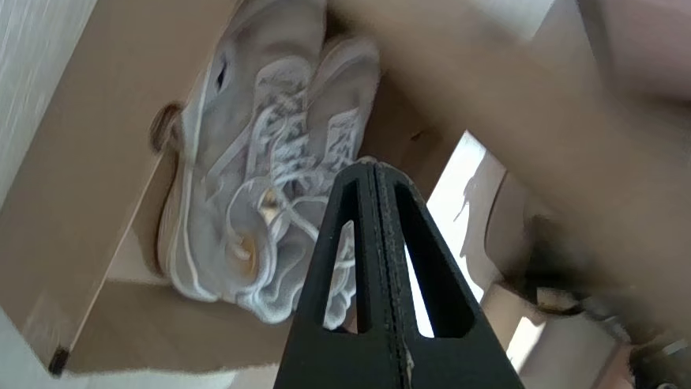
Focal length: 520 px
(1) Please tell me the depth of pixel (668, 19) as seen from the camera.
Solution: 86.8 cm
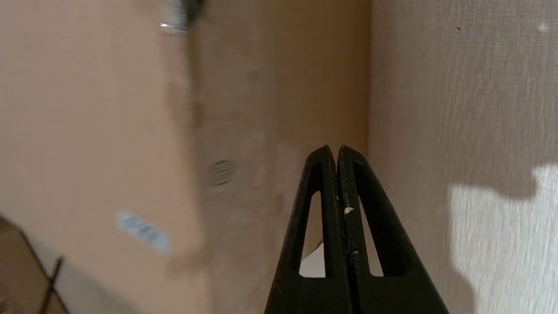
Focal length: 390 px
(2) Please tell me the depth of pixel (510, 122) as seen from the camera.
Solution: 20.5 cm
